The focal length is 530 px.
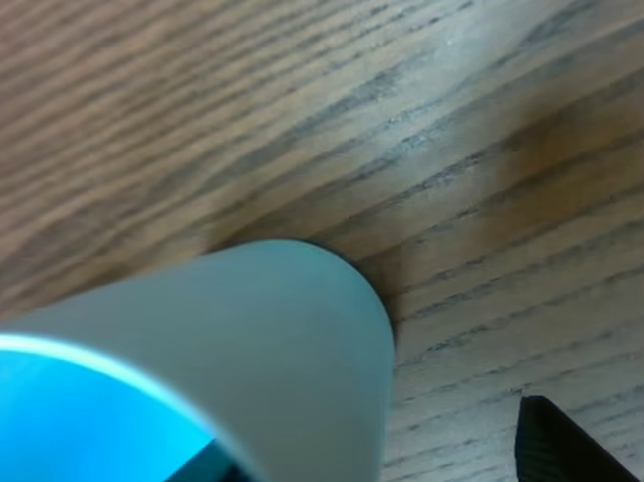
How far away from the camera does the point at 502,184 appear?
125 millimetres

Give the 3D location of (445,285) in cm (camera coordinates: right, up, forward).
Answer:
(3.3, -1.2, 13.5)

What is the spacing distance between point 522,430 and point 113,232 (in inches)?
4.91

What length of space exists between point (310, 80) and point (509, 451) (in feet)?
0.37

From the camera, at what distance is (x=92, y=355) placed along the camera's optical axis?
0.06 metres

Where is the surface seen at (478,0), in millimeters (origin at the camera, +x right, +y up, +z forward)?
(36, 55, 116)

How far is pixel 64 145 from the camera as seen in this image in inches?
6.27

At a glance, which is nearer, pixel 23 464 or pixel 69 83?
pixel 23 464

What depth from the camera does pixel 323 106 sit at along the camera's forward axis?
0.438 feet

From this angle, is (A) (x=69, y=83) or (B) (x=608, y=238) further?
(A) (x=69, y=83)

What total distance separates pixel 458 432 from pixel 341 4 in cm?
11.7

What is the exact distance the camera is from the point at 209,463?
2.76 inches

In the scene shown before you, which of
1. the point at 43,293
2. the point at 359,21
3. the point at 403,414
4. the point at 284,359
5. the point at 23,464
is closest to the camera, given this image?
the point at 284,359

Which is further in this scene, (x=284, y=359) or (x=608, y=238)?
(x=608, y=238)

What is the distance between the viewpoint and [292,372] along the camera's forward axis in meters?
0.08

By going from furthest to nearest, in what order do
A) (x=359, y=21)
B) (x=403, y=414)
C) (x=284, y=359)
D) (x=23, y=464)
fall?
(x=403, y=414) → (x=359, y=21) → (x=23, y=464) → (x=284, y=359)

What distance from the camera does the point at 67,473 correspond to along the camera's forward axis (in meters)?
0.11

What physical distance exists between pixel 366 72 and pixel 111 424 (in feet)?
0.32

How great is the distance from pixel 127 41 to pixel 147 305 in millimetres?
94

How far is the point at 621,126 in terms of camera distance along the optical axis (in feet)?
0.37

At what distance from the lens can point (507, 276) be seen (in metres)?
0.13

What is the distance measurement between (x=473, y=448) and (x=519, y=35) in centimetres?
11.0

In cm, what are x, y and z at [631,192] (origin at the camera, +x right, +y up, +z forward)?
(7.3, 1.1, 11.6)
